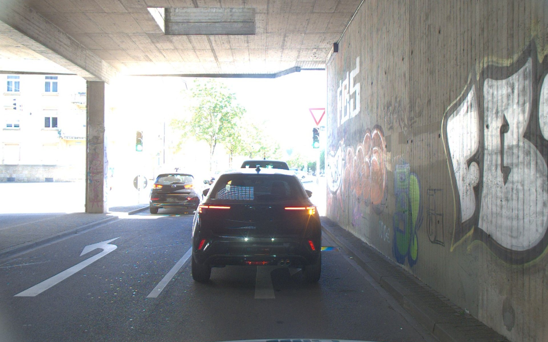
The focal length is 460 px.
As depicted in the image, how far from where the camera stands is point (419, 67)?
20.9 ft

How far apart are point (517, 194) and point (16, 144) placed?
50676 mm

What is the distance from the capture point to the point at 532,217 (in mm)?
3731

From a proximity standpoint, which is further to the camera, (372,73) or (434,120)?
(372,73)

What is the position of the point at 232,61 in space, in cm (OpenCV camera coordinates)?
(-147, -328, 1477)

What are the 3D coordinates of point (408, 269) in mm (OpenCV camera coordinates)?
(1905, 1427, 6777)

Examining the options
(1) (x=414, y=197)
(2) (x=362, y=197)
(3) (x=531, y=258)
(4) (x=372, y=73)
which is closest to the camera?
(3) (x=531, y=258)

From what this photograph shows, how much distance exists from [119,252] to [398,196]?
5.03m

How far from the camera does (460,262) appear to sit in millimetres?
5079

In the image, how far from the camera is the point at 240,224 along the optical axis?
5842 mm

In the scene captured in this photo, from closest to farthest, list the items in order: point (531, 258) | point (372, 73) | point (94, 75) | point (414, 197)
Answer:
point (531, 258)
point (414, 197)
point (372, 73)
point (94, 75)

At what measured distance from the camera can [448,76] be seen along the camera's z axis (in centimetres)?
544

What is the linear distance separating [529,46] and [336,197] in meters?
9.59

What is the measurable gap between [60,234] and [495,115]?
918 centimetres

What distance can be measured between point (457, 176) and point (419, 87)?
1638 millimetres

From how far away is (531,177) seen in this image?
12.3ft

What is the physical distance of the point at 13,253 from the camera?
800 centimetres

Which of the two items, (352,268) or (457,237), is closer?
(457,237)

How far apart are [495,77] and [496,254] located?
160 cm

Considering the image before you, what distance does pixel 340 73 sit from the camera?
41.4ft

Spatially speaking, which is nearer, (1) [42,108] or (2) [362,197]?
(2) [362,197]

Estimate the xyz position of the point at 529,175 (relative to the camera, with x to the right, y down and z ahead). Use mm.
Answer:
(2086, 61, 3835)

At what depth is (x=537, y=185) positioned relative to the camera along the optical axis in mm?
3707
